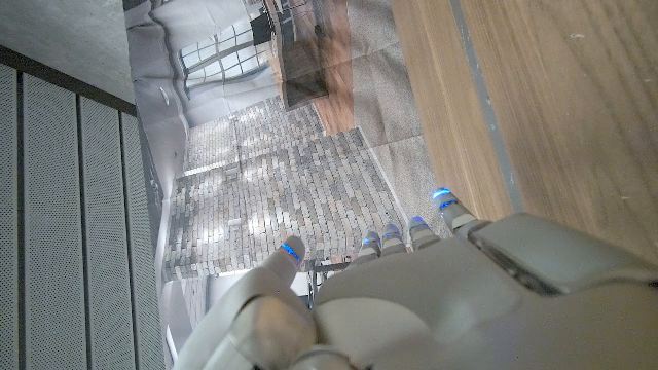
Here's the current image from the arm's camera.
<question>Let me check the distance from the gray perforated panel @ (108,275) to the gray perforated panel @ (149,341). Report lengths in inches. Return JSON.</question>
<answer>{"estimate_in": 16.2}</answer>
